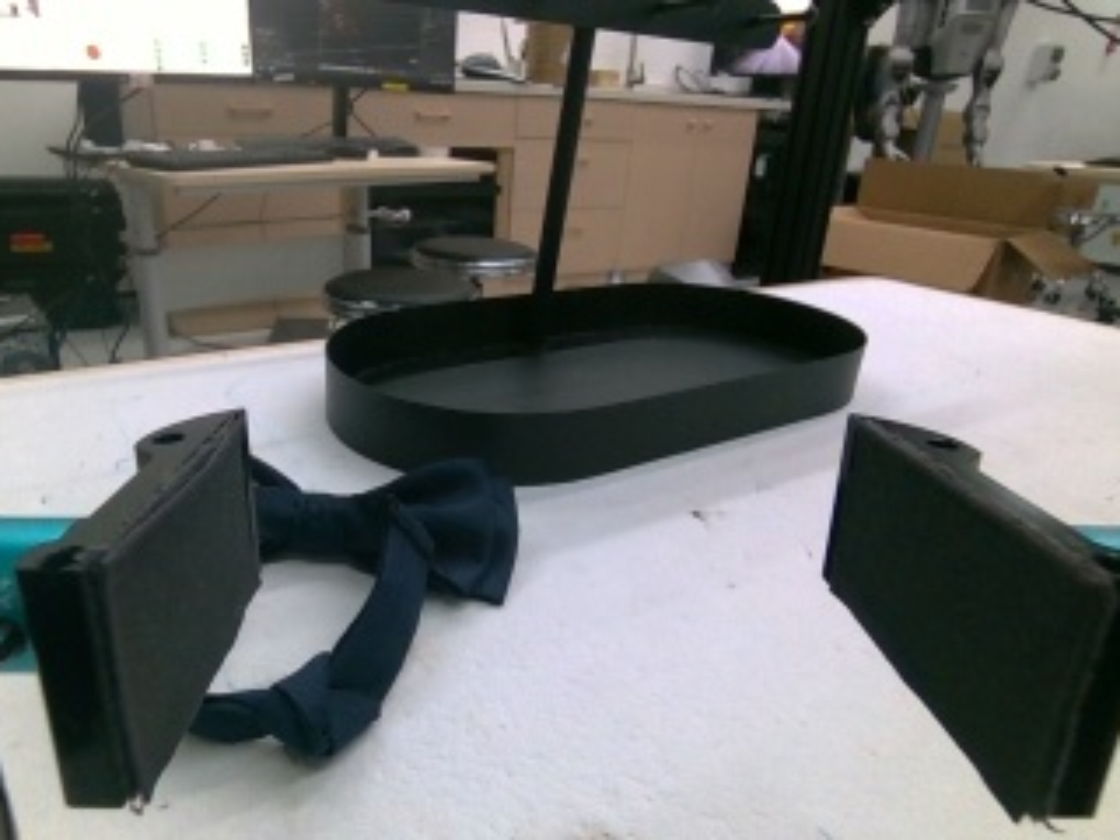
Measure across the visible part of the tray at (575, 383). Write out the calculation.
Real size: about 25.4 cm
Edges: (326, 411), (859, 354)
Size in the image = sqrt((859 - 326)^2 + (411 - 354)^2) = 536 px
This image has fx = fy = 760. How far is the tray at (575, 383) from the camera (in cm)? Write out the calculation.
Depth = focal length * real size / size in the image = 760 * 25.4 / 536 = 36.0 cm
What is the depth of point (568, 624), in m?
0.214
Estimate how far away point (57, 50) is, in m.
1.418
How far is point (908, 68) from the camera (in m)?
2.821
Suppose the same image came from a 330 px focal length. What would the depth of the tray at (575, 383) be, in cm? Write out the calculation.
Depth = focal length * real size / size in the image = 330 * 25.4 / 536 = 15.6 cm
